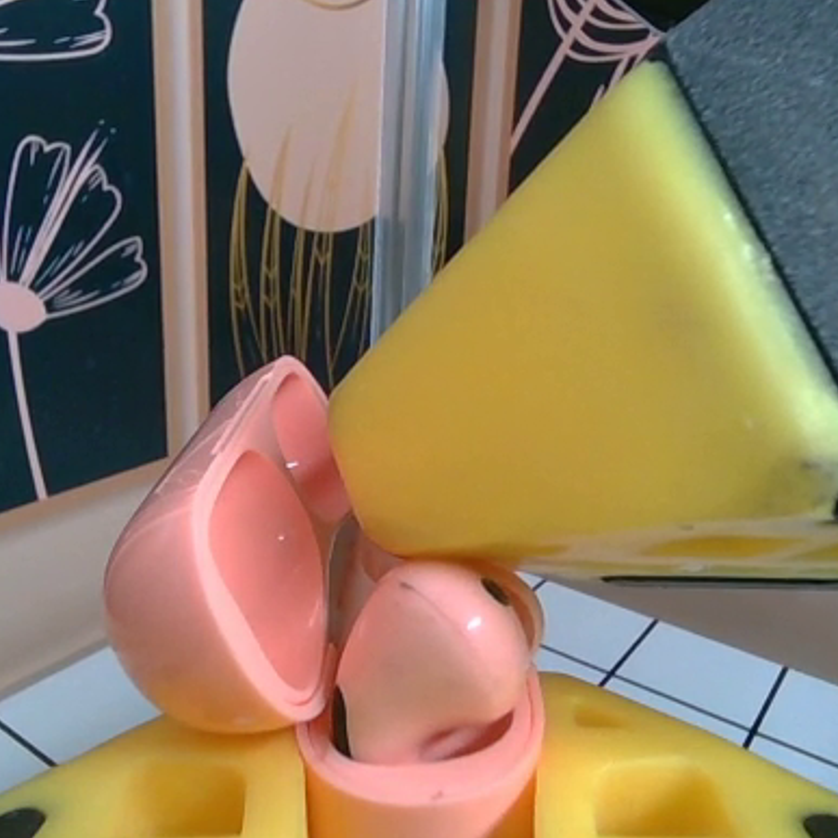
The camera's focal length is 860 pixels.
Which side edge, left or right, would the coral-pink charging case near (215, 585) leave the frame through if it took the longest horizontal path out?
Right.

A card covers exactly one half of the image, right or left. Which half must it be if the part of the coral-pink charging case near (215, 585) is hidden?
Left.

